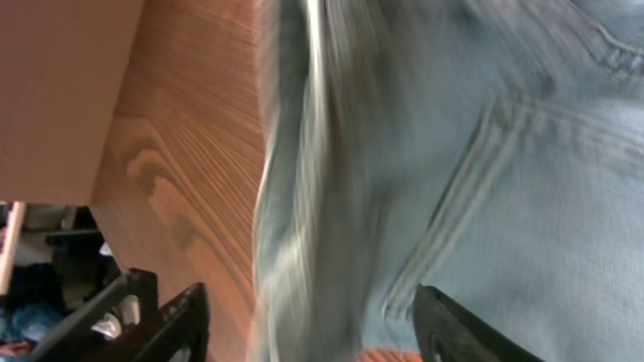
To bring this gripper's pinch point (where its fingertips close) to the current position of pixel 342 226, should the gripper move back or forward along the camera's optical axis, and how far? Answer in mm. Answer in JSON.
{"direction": "forward", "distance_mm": 140}

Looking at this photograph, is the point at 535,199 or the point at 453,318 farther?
the point at 535,199

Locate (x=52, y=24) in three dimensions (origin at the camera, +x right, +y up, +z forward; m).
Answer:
(-0.390, 0.228, 0.474)

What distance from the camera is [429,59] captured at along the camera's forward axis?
224 mm

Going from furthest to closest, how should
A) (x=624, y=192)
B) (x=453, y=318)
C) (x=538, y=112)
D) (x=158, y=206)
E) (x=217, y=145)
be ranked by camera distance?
(x=158, y=206) → (x=217, y=145) → (x=538, y=112) → (x=624, y=192) → (x=453, y=318)

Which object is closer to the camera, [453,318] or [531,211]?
[453,318]

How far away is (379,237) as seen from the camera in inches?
9.38

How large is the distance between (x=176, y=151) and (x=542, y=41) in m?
0.411

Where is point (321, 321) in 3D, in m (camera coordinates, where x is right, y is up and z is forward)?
(0.002, -0.110, 0.254)

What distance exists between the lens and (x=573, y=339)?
177 millimetres

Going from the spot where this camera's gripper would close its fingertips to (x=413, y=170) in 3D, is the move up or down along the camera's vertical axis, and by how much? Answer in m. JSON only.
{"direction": "up", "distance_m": 0.042}

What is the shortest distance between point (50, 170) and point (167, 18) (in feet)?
1.102

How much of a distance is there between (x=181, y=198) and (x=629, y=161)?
42.9 cm

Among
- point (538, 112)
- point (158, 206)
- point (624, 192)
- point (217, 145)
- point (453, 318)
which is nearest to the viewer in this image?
point (453, 318)

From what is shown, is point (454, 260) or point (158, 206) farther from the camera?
point (158, 206)

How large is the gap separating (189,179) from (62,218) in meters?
1.935

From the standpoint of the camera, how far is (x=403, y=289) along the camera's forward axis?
0.238 m

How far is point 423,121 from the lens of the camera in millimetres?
228

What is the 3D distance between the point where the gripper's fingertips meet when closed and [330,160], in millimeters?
146

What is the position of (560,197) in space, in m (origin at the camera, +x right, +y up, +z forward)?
(0.147, -0.011, 0.196)

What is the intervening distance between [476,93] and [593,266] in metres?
0.123

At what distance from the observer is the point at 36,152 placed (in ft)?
1.748

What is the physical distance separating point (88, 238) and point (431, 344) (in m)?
2.375

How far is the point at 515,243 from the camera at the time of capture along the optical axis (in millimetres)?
207

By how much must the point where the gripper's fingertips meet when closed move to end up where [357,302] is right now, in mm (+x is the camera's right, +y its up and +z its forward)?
(30, -59, 156)

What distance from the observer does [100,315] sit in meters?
0.168

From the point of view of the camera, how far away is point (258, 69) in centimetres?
34.8
